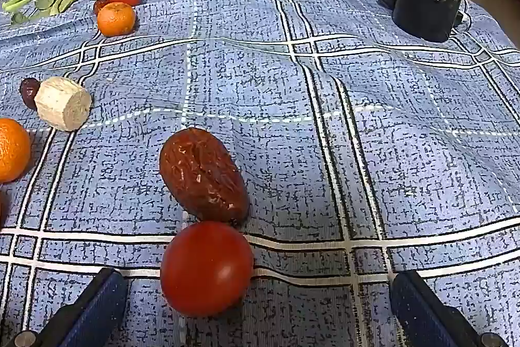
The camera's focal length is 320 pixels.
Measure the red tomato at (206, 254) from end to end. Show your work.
Actual span ≈ 3.0 cm
Edges: (206, 221), (206, 316)
Span in pixels = 316 - 221 = 95 px
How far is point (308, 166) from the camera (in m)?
0.14
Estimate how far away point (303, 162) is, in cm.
14.6
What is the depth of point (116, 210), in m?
0.13
